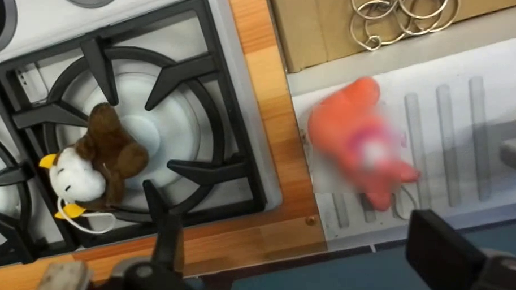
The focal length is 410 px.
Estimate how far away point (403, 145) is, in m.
0.258
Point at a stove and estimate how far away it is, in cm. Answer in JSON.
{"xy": [37, 30], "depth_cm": 24.3}
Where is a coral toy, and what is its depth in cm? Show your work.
Pixel: (348, 126)
Opposite edges: (335, 93), (387, 209)
Apparent size = √((387 - 335)² + (209 - 93)²) = 127 px
Real size ≈ 8.1 cm
Distance = focal length × real size / apparent size = 410 × 8.1 / 127 = 26.1 cm
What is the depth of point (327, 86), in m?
0.258
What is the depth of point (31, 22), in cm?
24.1
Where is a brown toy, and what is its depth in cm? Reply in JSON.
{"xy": [110, 148], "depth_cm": 23.8}
